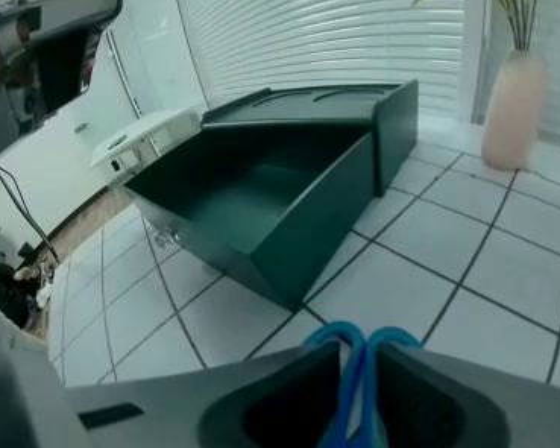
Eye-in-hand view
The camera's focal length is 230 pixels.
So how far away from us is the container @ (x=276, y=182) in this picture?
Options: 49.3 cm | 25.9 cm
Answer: 25.9 cm
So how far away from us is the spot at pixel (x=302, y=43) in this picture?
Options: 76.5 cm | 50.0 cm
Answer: 50.0 cm
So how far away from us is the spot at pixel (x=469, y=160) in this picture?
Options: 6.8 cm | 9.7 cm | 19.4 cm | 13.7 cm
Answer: 19.4 cm
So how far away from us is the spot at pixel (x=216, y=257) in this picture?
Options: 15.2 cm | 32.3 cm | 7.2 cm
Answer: 15.2 cm
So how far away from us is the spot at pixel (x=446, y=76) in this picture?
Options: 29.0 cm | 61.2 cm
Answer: 29.0 cm
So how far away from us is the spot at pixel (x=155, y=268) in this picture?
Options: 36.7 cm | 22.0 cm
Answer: 22.0 cm
